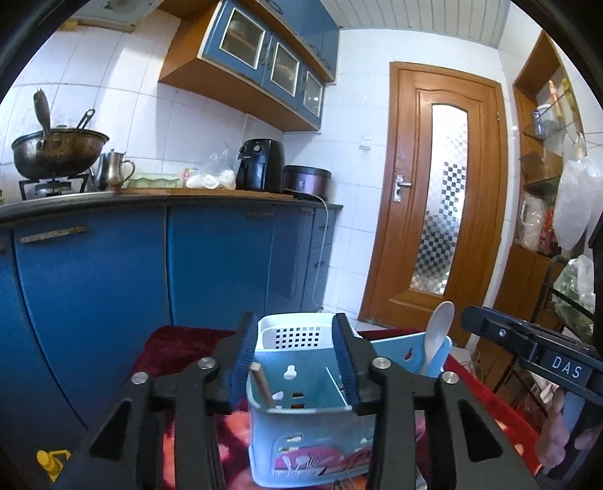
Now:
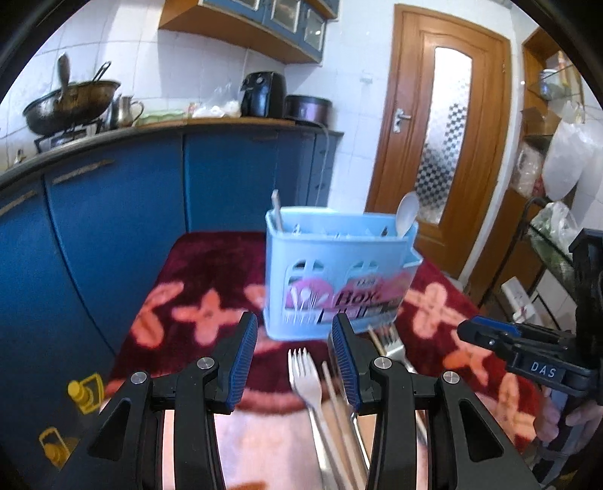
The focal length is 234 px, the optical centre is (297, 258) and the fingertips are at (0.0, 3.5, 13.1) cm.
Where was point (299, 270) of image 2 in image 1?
[293, 440]
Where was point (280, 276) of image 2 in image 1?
[268, 444]
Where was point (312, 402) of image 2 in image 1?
out of view
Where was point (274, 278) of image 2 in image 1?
[258, 443]
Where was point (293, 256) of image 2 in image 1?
[284, 430]
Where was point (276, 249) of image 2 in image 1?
[262, 421]
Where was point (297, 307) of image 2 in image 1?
[292, 468]
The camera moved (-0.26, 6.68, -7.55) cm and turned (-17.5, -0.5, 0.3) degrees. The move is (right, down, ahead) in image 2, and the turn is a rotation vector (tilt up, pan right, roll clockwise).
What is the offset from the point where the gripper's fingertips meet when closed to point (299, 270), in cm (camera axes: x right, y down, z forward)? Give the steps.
In image 1: (293, 440)
Lens distortion: too large to triangulate
Depth ≈ 22.4 cm
Right of the camera = (x - centre x) × depth / focal length = (299 - 297) × 22.4 / 234 = 0.2 cm
Down from the camera = (y - centre y) × depth / focal length = (270 - 258) × 22.4 / 234 = 1.1 cm
Offset = (right, down, depth) - fingertips = (0.2, 1.1, 22.4) - (0.0, 3.5, 13.1) = (0.2, -2.4, 9.3) cm
Between the fingers? no
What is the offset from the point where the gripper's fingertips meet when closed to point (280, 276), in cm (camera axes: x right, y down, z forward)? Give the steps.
In image 1: (268, 444)
Lens distortion: too large to triangulate
Depth ≈ 22.8 cm
Right of the camera = (x - centre x) × depth / focal length = (280 - 297) × 22.8 / 234 = -1.7 cm
Down from the camera = (y - centre y) × depth / focal length = (276 - 258) × 22.8 / 234 = 1.8 cm
Offset = (right, down, depth) - fingertips = (-1.7, 1.8, 22.8) - (0.0, 3.5, 13.1) = (-1.7, -1.7, 9.7) cm
Between the fingers? no
